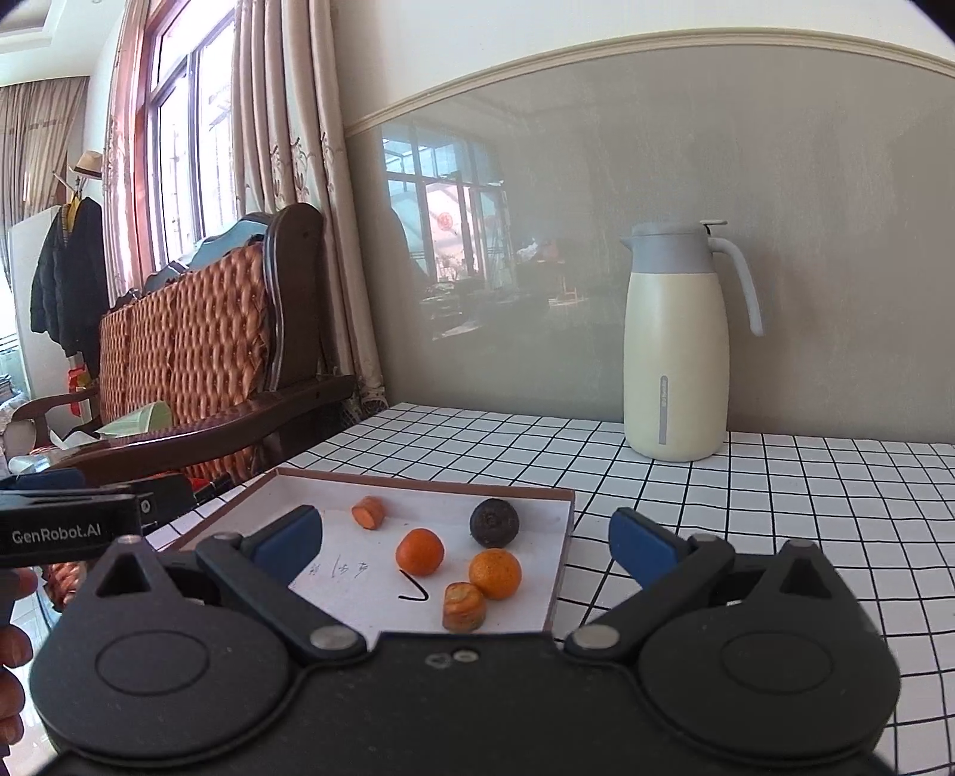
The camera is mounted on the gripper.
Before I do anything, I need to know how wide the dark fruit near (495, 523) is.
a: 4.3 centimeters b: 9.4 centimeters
a: 4.3 centimeters

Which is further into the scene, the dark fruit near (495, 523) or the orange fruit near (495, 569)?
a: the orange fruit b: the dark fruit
b: the dark fruit

